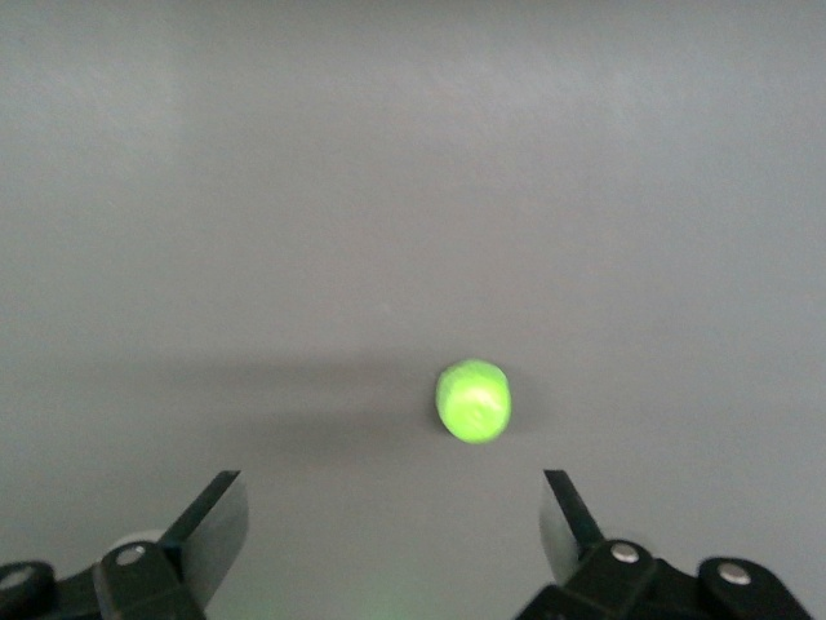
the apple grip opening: 73 mm.
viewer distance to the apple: 464 mm.
